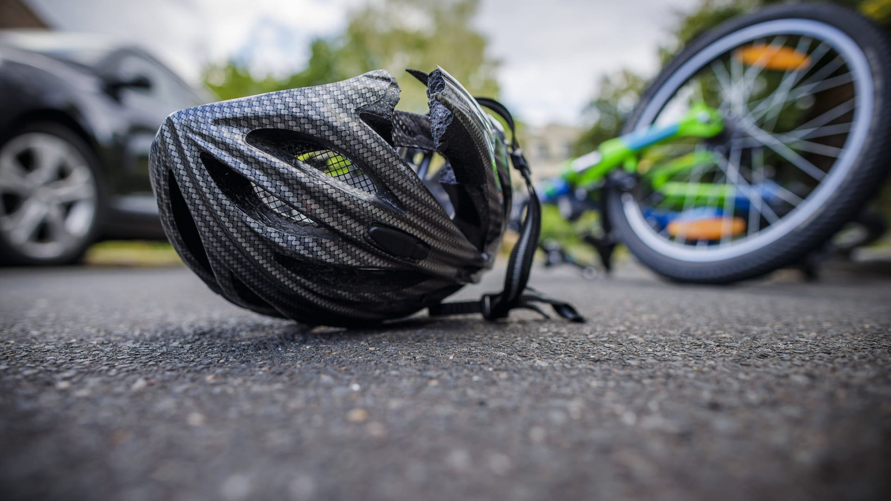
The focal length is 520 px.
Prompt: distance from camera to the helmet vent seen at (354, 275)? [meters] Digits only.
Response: 0.356

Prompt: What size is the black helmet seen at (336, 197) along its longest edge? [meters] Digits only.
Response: 0.239

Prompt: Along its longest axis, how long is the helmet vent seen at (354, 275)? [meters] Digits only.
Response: 0.104

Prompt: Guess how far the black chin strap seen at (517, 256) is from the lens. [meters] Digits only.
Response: 0.403

